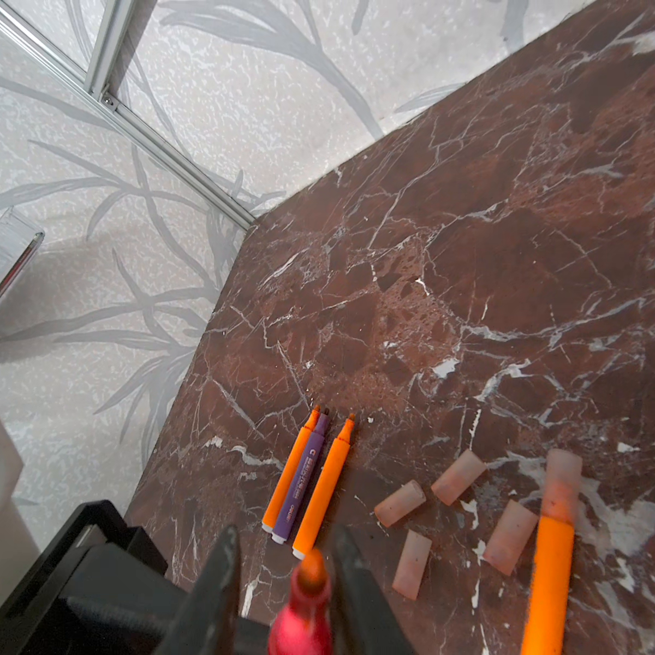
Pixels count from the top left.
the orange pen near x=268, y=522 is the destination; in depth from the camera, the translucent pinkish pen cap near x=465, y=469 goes farther
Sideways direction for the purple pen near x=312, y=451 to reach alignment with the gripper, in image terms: left.
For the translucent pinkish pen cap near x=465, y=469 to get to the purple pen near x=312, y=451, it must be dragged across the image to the left.
